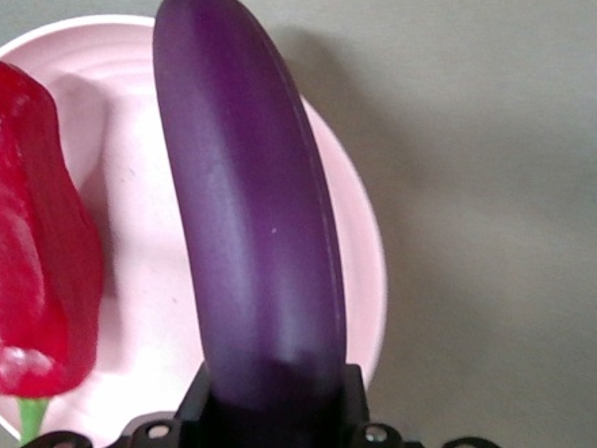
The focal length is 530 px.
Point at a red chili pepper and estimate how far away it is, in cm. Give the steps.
Location: (31, 249)
Edge pixels: (24, 72), (49, 400)
Apparent size = sqrt((49 - 24)**2 + (400 - 72)**2) = 329 px
Real size ~ 12.4 cm
Distance = focal length * real size / apparent size = 530 * 12.4 / 329 = 20.0 cm
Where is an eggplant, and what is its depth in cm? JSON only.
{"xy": [256, 236], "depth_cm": 11.6}
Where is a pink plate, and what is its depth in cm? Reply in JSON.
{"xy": [358, 275], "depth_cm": 19.7}
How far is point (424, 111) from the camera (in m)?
0.19
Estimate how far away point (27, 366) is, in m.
0.20
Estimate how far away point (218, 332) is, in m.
0.12
